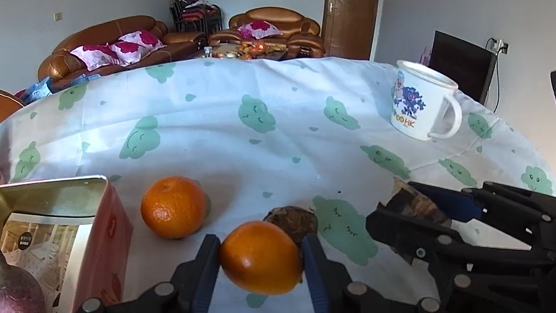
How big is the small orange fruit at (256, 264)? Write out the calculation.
Actual span ≈ 3.2 cm
Edges: (237, 285), (287, 234)
Span in pixels = √((287 - 237)² + (285 - 234)²) = 71 px
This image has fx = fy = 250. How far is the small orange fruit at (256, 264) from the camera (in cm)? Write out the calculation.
Distance = focal length · actual span / span in pixels = 250 · 3.2 / 71 = 11.3 cm
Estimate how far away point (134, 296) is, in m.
0.133
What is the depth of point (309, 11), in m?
3.338
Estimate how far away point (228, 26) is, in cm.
337.3
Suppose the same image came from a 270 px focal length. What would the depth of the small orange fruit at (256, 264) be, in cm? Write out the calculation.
Distance = focal length · actual span / span in pixels = 270 · 3.2 / 71 = 12.2 cm
